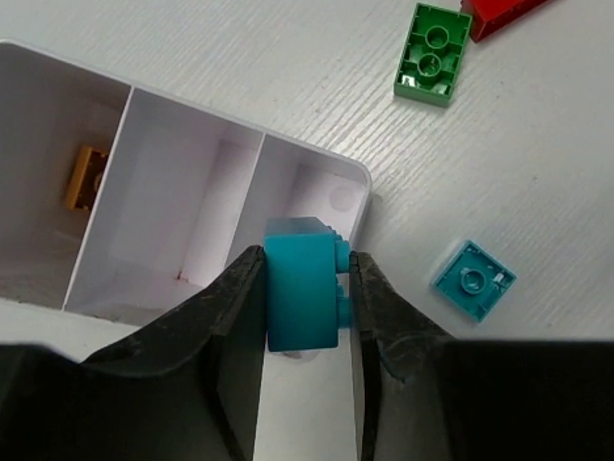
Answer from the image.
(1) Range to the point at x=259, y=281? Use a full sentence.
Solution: In camera coordinates, the point at x=259, y=281 has a depth of 12.8 centimetres.
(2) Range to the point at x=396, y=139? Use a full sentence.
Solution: In camera coordinates, the point at x=396, y=139 has a depth of 29.8 centimetres.
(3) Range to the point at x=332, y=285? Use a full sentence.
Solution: In camera coordinates, the point at x=332, y=285 has a depth of 14.1 centimetres.
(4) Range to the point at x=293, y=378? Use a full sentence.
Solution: In camera coordinates, the point at x=293, y=378 has a depth of 30.8 centimetres.
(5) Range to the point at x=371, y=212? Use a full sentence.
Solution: In camera coordinates, the point at x=371, y=212 has a depth of 30.0 centimetres.
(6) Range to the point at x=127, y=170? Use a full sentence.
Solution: In camera coordinates, the point at x=127, y=170 has a depth of 21.7 centimetres.
